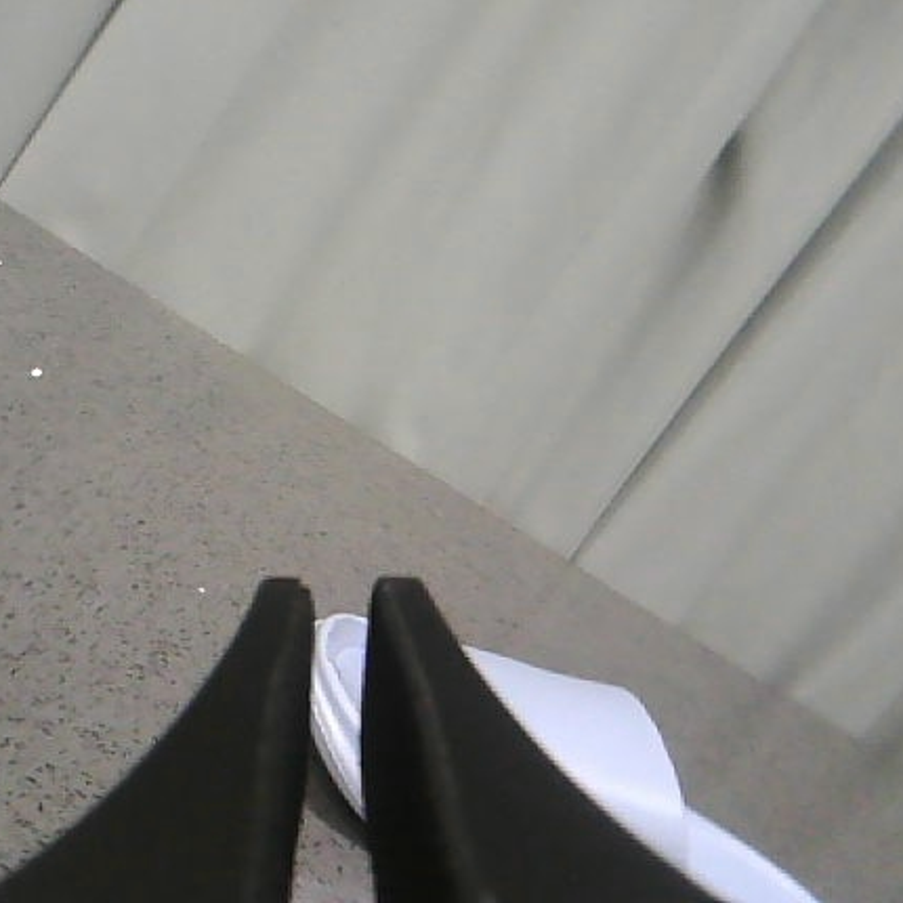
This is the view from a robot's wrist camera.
Input: what depth is the slipper @ (593, 729) at
Answer in cm. Roughly is fine.
Output: The camera is 34 centimeters from the slipper @ (593, 729).
Input: Give the horizontal offset in the image from the fingertips to the slipper @ (593, 729). Answer in cm. Roughly is fine.
Output: It's 8 centimeters to the right.
Input: wrist camera vertical offset from the gripper's centerline to the slipper @ (593, 729)
Answer in cm. Roughly is fine.
Output: Should be 16 centimeters down.
